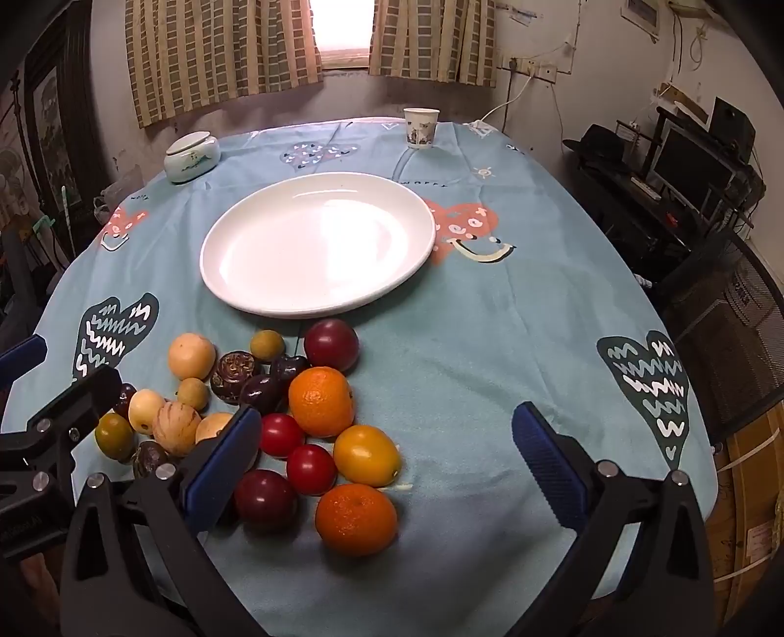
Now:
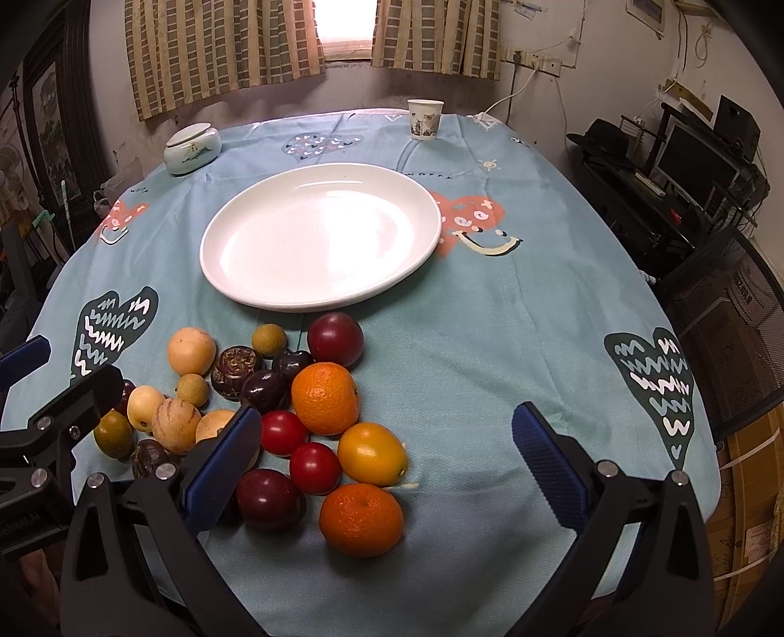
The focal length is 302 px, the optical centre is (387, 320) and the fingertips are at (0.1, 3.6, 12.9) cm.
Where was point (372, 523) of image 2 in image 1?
[365, 522]
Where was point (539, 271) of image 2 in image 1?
[533, 277]
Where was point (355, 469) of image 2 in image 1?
[350, 470]
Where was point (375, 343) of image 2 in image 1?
[370, 349]
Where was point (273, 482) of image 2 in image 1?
[271, 483]
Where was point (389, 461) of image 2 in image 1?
[383, 462]
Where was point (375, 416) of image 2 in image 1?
[369, 419]
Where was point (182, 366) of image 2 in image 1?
[182, 370]
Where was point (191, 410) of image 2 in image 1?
[191, 413]
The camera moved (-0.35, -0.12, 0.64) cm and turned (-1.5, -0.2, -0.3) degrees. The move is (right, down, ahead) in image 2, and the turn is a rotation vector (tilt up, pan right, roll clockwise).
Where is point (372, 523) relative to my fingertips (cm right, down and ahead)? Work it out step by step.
In image 1: (365, 522)
Lens distortion: noticeable, but triangulation still works here
Without the rotation = (365, 522) rotated by (1.5, 0.2, 0.3) degrees = (365, 511)
Shift in y = 511 − 523 = -12 px
Pixels from centre = 511 − 320 = 191 px
Depth = (focal length × move down − pixels from centre × move ahead) ÷ shift = (302 × (-0.12) − 191 × 0.64) ÷ (-12) = (-36.24 − 122.24) ÷ (-12) = -158.48 ÷ (-12) = 13.2 cm
Right of the camera ≈ -0.8 cm
Down from the camera ≈ 10.7 cm
Offset = (right, down, depth) − fingertips = (-0.8, 10.7, 13.2) − (0.1, 3.6, 12.9) = (-0.9, 7.1, 0.3) cm
Between the fingers? no
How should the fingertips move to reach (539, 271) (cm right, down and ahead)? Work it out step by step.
In image 1: (533, 277)
Lens distortion: too large to triangulate
Estimated depth ≈ 28.6 cm
Right of the camera ≈ 16.0 cm
Down from the camera ≈ -5.1 cm
Offset = (right, down, depth) − fingertips = (16.0, -5.1, 28.6) − (0.1, 3.6, 12.9) = (15.9, -8.7, 15.7) cm
Between the fingers? no
